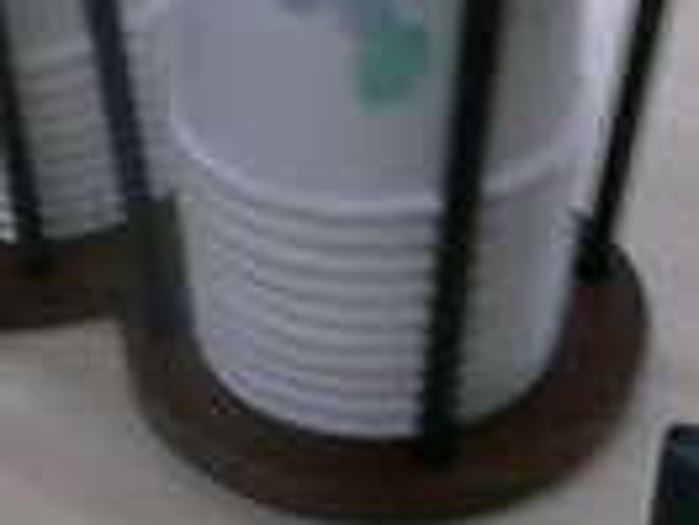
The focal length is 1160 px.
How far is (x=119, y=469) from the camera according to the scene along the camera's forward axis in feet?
0.737

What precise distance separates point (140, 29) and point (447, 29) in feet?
0.326

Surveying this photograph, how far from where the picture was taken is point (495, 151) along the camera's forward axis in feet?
0.622

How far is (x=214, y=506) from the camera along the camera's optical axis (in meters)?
0.217

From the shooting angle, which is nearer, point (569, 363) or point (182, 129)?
point (182, 129)

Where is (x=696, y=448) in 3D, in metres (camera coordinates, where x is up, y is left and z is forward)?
(-0.015, -0.027, 0.097)

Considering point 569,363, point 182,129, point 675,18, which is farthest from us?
point 675,18

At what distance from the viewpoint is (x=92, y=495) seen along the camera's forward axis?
0.219 meters

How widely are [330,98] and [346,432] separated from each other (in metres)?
0.066

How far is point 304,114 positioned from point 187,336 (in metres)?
0.073

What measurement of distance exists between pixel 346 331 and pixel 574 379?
0.175 feet

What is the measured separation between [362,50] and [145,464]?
97mm

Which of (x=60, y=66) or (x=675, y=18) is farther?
(x=675, y=18)

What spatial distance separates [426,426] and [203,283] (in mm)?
49

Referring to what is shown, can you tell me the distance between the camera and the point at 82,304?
25.7 centimetres

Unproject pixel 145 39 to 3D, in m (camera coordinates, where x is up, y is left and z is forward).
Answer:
(0.049, 0.045, 0.256)

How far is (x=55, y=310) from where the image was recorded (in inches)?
10.07

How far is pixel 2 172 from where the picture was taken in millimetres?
254

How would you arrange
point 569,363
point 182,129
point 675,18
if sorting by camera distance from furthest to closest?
point 675,18
point 569,363
point 182,129

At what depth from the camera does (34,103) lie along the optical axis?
9.60 inches

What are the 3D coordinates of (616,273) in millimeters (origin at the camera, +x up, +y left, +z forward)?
(-3, -54, 257)

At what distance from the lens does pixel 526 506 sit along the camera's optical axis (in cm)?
21.9
